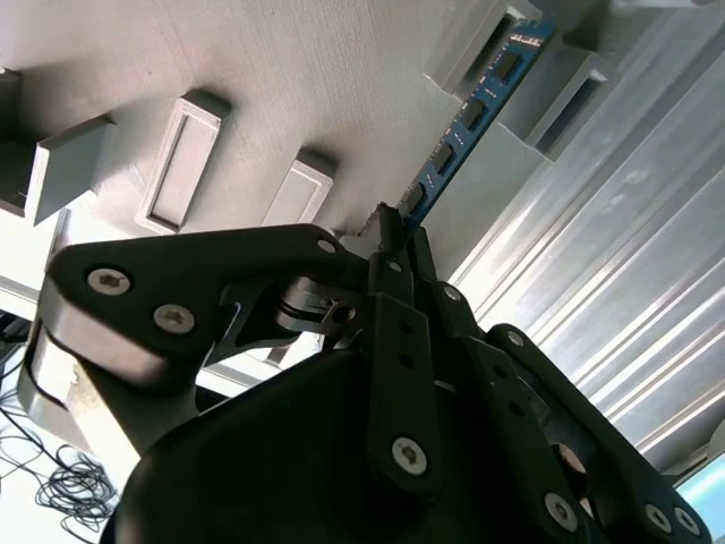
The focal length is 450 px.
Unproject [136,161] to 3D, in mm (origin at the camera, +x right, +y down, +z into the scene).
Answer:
(-94, -45, 186)

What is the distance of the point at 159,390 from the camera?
7.2 cm

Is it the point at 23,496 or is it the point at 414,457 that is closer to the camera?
the point at 414,457

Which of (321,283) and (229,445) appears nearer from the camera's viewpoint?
(229,445)

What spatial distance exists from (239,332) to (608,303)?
0.20 m

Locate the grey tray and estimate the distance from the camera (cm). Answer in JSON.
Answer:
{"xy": [282, 68], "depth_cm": 16.7}

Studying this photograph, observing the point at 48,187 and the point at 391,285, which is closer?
the point at 391,285

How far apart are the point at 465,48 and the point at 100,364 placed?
0.14 meters

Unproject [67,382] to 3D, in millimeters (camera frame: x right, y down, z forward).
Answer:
(-50, 20, 76)

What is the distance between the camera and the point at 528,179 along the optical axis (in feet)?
0.64

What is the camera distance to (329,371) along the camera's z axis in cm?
8.4

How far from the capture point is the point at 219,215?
0.20 metres

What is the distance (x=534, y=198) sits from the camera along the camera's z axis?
0.20 metres

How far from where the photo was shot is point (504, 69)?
0.14 meters

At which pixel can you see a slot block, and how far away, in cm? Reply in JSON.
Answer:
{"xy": [459, 70], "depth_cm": 14.7}

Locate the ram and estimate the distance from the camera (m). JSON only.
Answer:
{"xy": [470, 115], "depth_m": 0.148}

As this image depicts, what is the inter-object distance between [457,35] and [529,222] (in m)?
0.09

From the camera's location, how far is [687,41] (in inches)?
6.59

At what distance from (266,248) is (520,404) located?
0.06 metres

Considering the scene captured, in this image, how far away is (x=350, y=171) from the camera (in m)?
0.19
